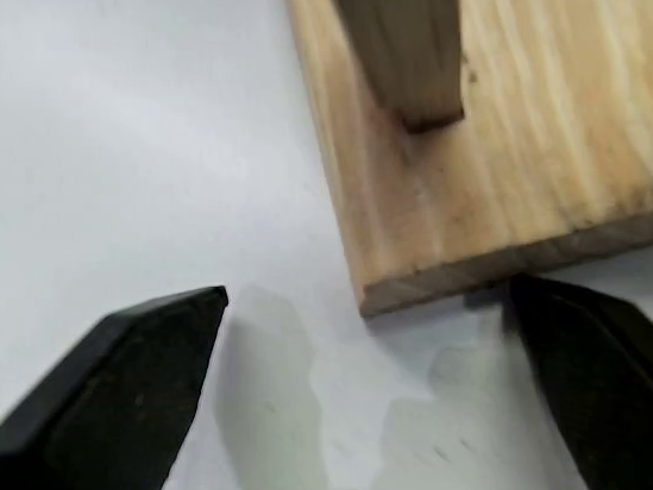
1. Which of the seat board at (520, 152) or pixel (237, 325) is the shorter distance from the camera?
I'd say the seat board at (520, 152).
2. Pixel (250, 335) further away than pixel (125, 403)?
yes
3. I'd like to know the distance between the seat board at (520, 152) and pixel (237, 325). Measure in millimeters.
Roughly 85 millimetres in a straight line.
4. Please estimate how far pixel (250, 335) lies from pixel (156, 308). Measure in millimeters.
About 37 millimetres.
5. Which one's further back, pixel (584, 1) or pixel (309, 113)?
Pixel (309, 113) is deeper.
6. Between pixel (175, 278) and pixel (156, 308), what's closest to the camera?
Pretty sure it's pixel (156, 308).
